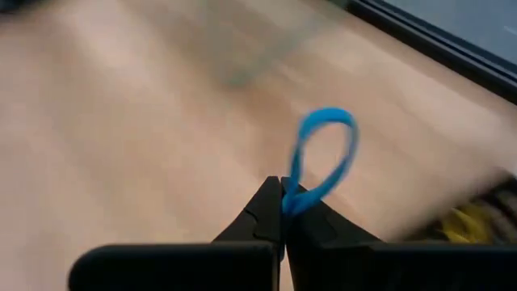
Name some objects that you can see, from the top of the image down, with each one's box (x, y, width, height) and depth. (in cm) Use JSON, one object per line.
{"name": "black framed glass panel", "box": [330, 0, 187, 104], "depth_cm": 40.0}
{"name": "yellow object", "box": [441, 204, 51, 39], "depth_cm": 23.7}

